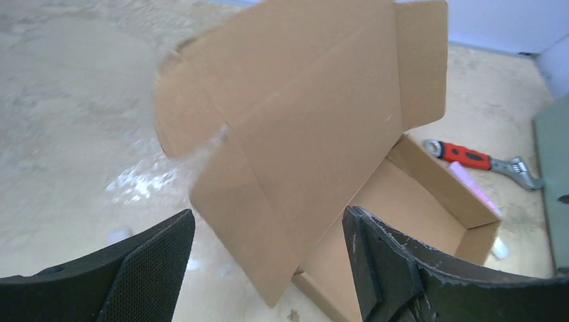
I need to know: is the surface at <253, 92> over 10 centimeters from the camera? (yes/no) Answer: yes
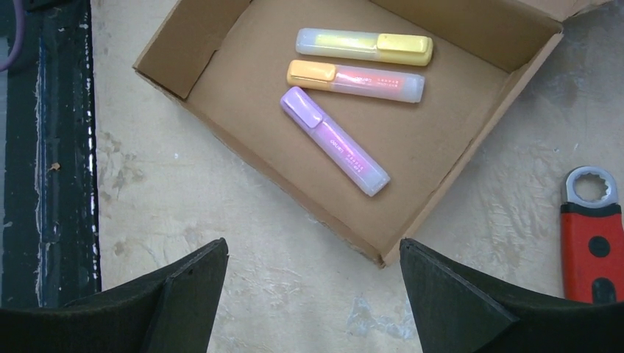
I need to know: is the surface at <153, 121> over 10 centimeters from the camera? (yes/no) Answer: yes
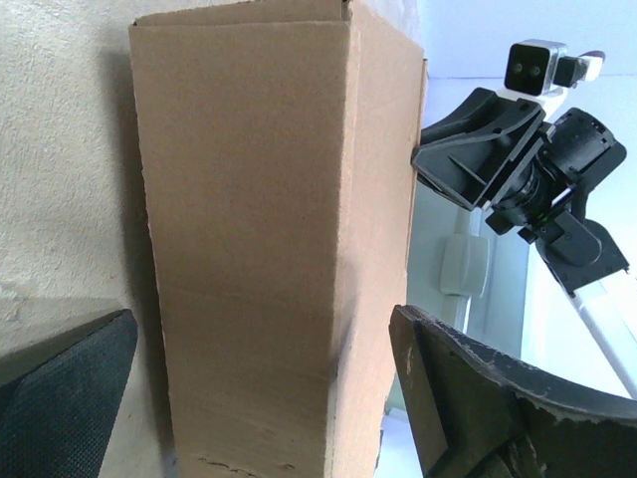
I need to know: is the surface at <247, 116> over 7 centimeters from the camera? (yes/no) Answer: yes
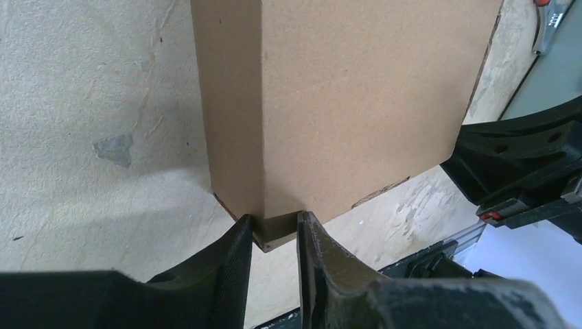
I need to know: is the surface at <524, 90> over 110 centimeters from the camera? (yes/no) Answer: no
